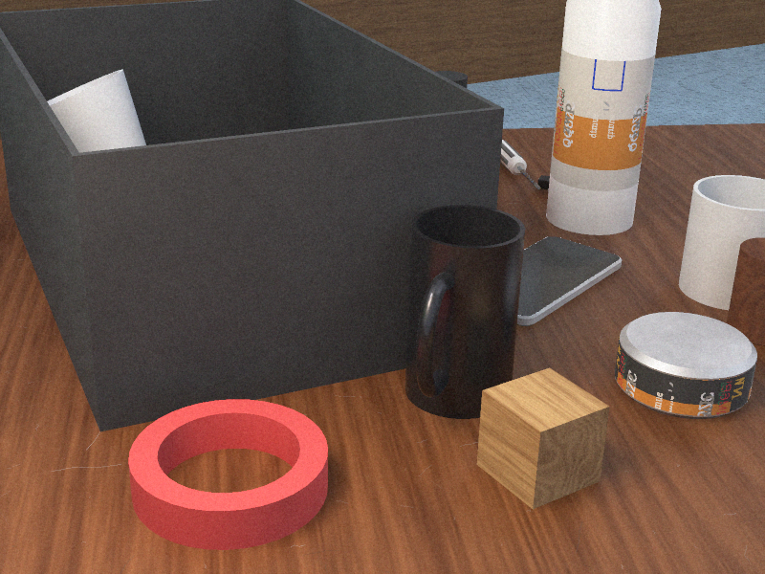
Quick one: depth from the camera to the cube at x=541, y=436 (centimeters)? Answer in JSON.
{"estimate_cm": 57.1}
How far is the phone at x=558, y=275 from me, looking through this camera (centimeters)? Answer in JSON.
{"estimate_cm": 84.3}
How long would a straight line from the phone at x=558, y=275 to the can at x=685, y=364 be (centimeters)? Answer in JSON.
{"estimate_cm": 19.1}
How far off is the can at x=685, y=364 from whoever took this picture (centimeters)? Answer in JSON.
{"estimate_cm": 66.6}
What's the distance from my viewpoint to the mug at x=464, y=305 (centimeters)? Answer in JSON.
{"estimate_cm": 63.7}
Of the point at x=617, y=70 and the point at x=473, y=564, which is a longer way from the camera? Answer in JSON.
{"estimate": "point at x=617, y=70"}
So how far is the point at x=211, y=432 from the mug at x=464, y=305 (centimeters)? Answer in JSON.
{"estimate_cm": 16.2}
